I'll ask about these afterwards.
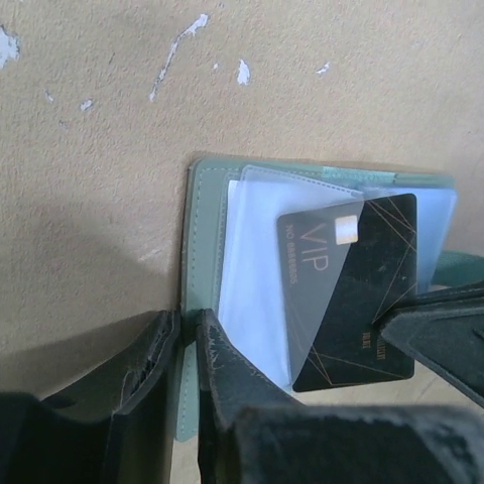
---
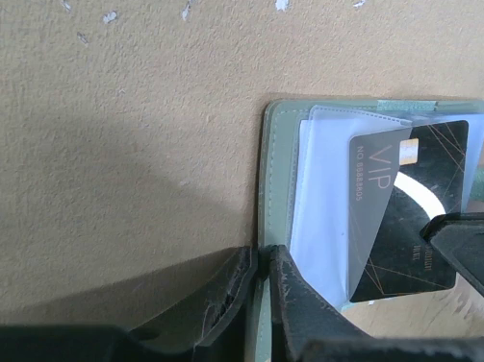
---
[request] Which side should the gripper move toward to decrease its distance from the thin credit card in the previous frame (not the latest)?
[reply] right
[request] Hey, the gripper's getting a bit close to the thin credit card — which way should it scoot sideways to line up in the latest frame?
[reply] right
